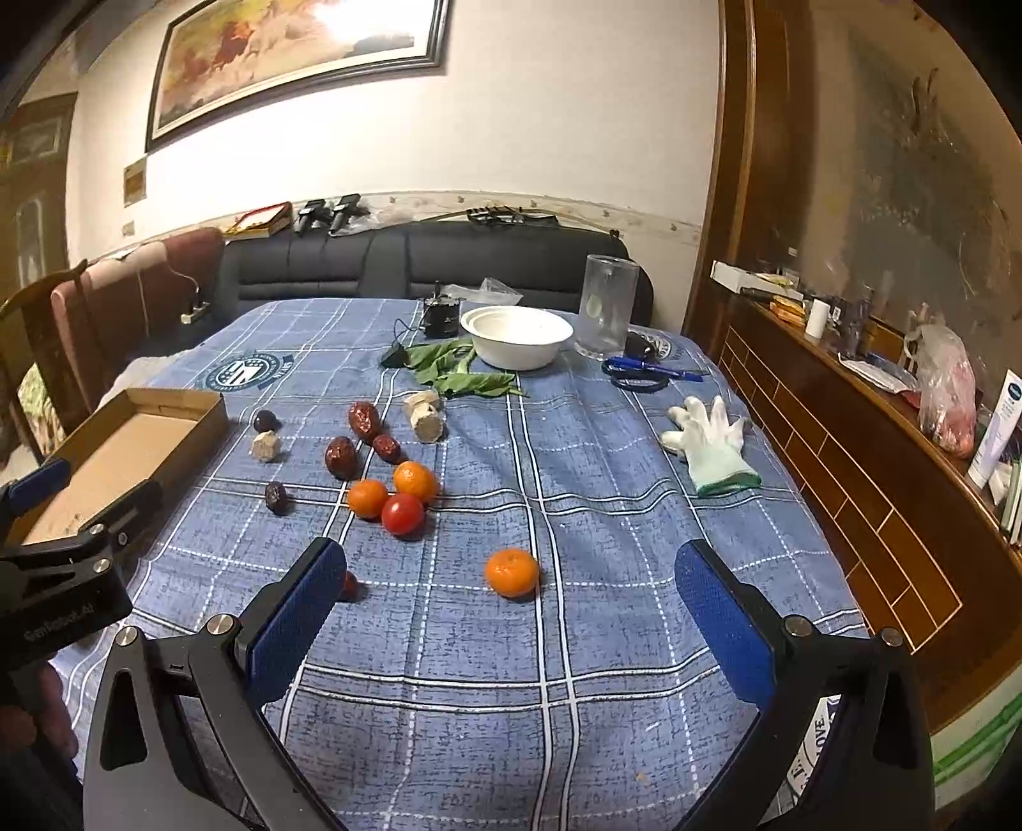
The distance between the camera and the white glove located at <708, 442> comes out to 35.0 centimeters.
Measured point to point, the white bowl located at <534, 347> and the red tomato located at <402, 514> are 27.6 centimeters apart.
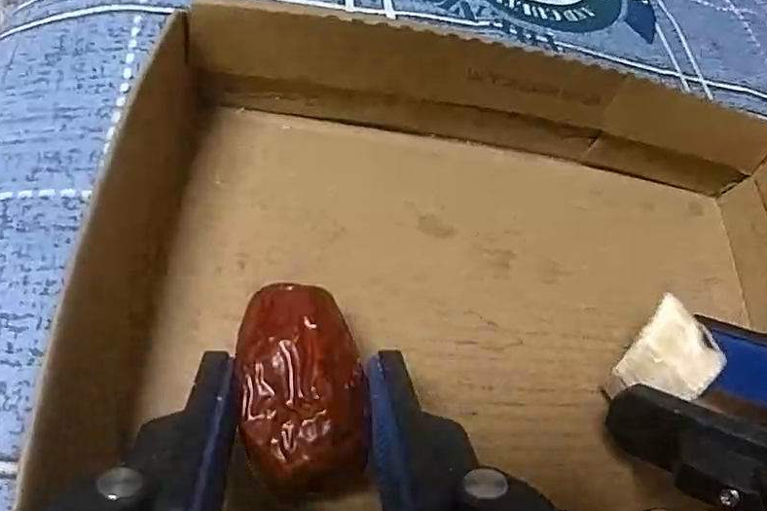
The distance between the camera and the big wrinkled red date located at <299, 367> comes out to 10.7 centimeters.
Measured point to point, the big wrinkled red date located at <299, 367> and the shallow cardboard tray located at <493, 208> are 8.4 centimeters apart.
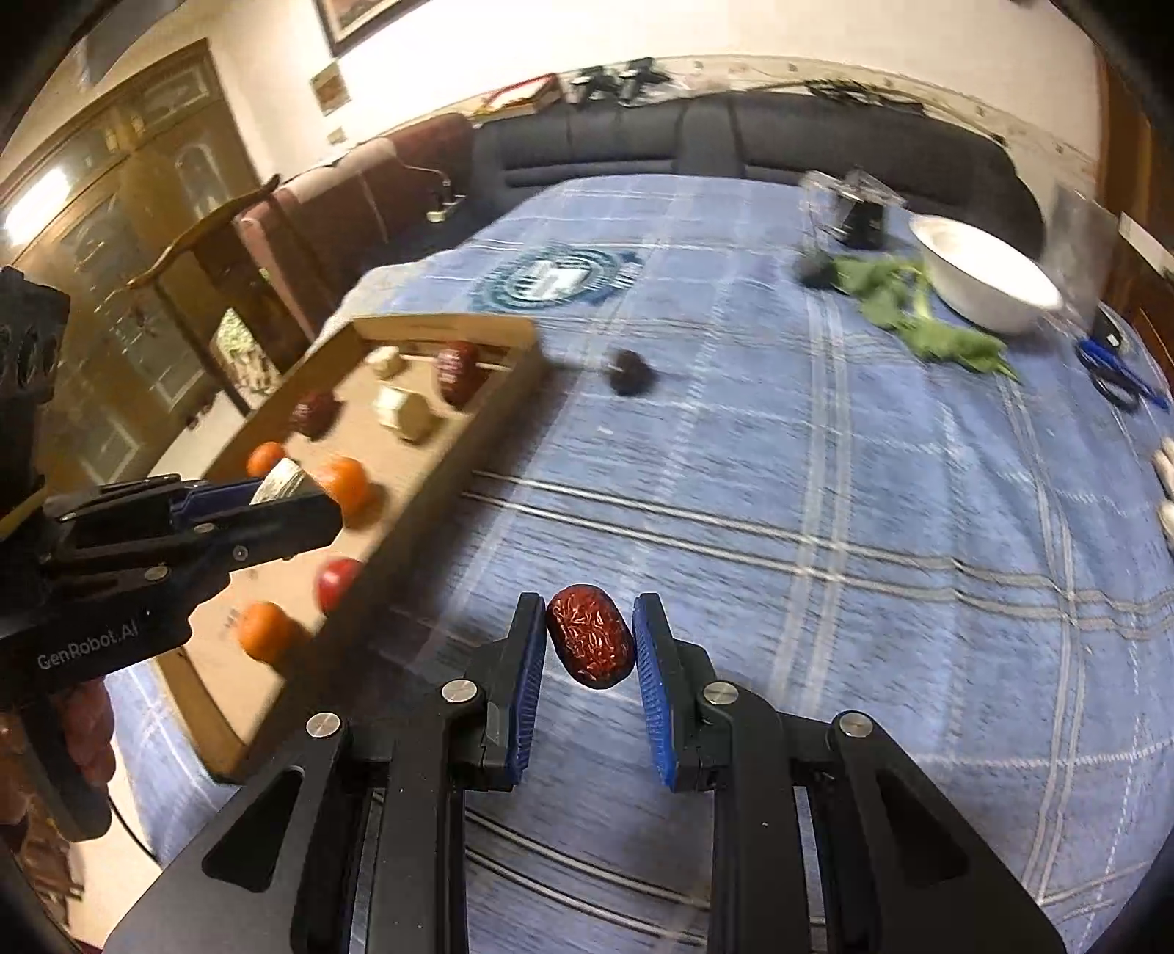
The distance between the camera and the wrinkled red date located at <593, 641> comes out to 10.9 centimeters.
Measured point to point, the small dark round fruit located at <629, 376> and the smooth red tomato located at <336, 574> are 18.4 centimeters apart.
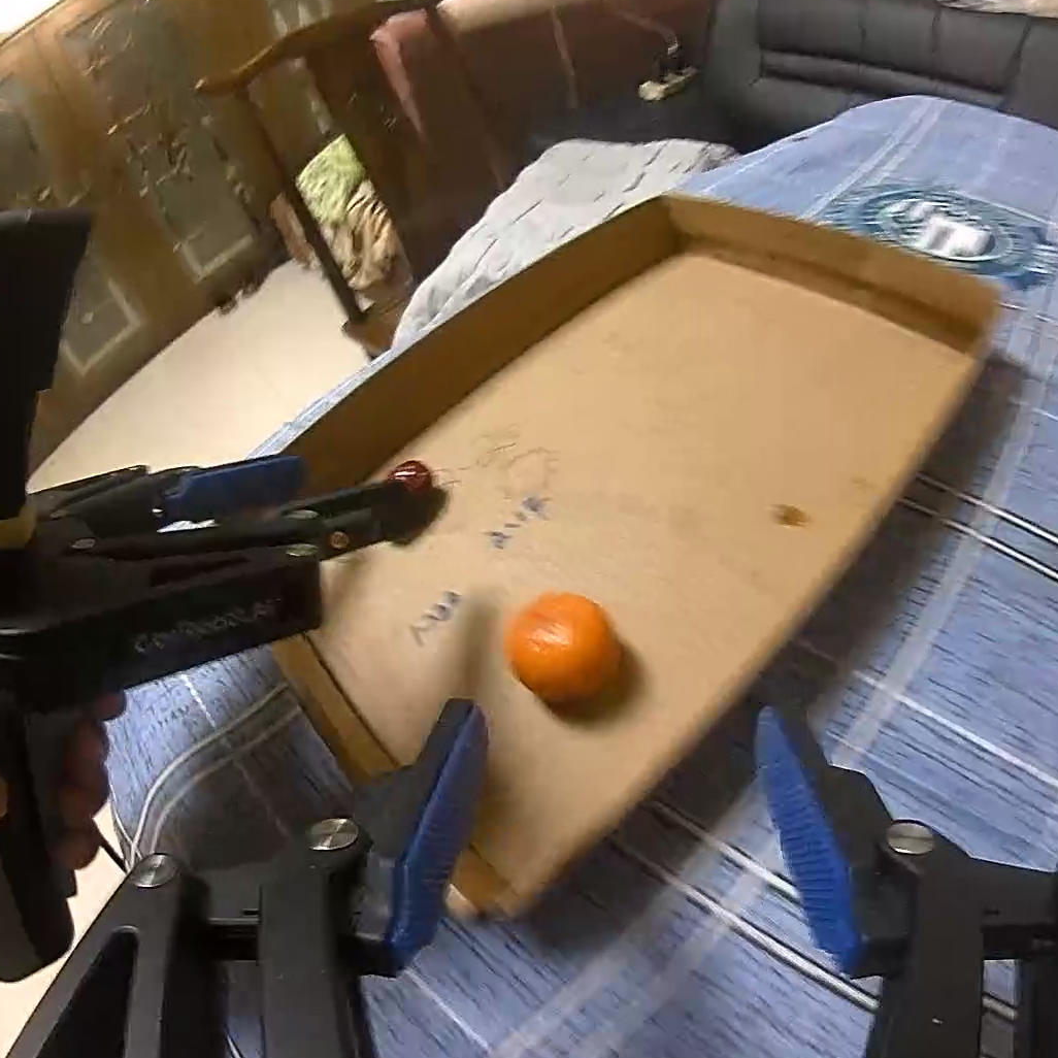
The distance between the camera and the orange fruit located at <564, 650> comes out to 17.1 centimeters.
